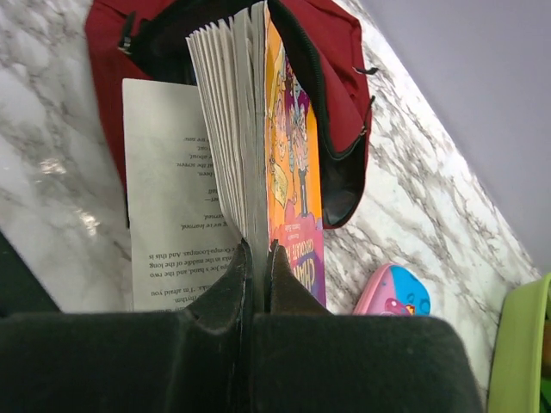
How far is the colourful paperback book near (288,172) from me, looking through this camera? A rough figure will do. About 7 inches.
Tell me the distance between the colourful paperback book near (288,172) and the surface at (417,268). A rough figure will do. About 17 inches.
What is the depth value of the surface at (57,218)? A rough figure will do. About 12 inches.
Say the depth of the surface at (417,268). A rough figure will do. About 20 inches.
